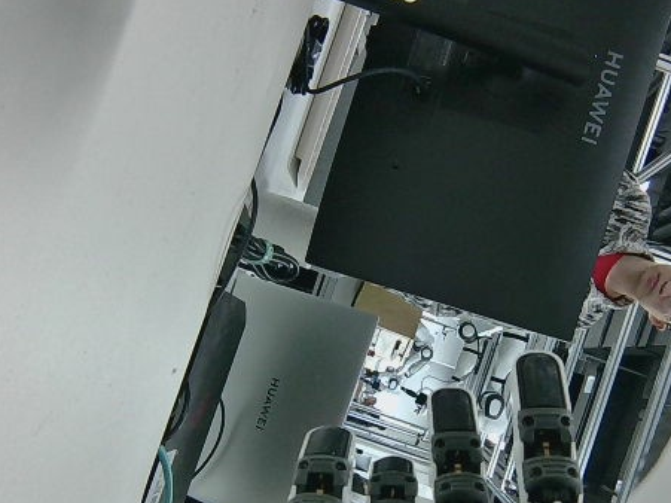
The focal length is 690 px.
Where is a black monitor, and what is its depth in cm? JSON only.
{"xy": [517, 128], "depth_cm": 76.0}
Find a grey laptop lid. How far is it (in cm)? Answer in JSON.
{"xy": [286, 404], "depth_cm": 91.0}
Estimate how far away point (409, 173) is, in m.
0.771
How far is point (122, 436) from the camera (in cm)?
46.6
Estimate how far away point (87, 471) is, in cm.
42.3
